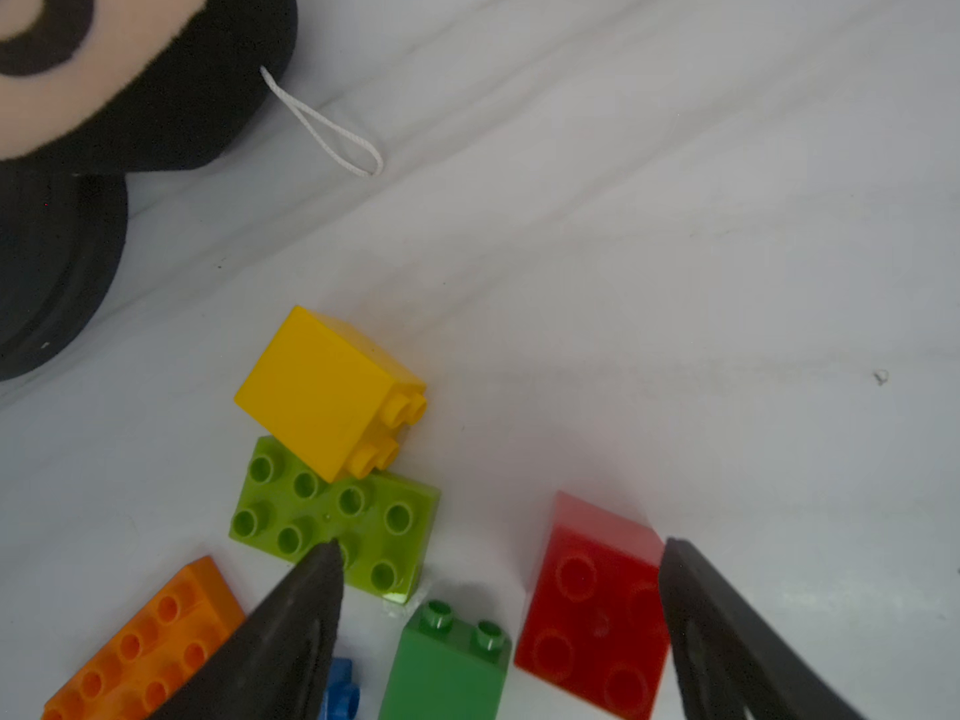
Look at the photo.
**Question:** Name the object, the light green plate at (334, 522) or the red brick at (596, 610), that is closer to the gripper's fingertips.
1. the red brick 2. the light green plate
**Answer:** 1

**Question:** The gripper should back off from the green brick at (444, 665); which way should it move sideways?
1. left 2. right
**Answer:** 2

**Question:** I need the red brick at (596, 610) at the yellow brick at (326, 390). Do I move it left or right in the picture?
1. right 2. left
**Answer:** 2

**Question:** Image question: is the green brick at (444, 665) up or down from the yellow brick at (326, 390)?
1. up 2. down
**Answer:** 2

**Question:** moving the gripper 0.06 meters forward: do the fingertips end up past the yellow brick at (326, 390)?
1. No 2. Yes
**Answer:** 2

